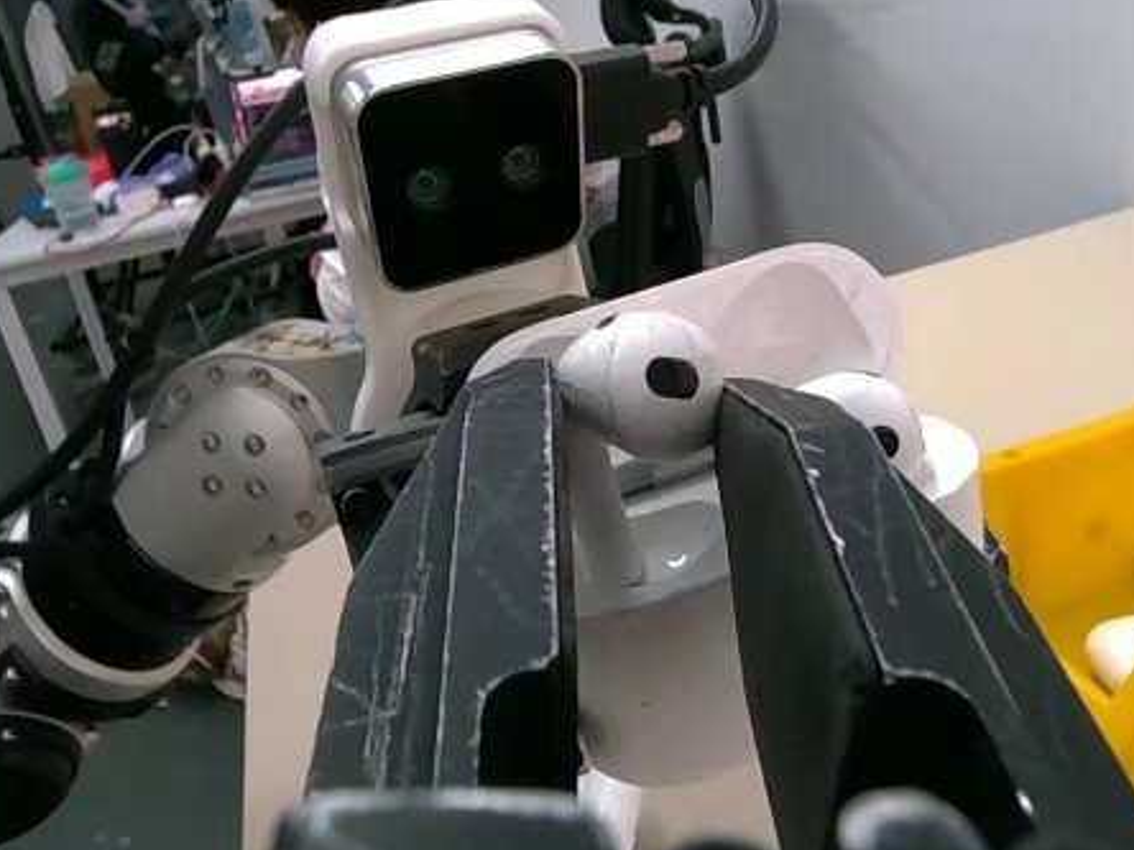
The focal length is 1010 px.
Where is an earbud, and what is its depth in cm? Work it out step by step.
Position in the image: (867, 391)
Edge pixels: (830, 373), (923, 448)
Size in the image = √((923 - 830)² + (448 - 373)²) = 119 px
Actual size ≈ 1.4 cm
Depth = focal length · actual size / size in the image = 1010 · 1.4 / 119 = 11.9 cm
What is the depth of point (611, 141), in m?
0.201
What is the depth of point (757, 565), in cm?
8.3
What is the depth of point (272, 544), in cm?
28.2
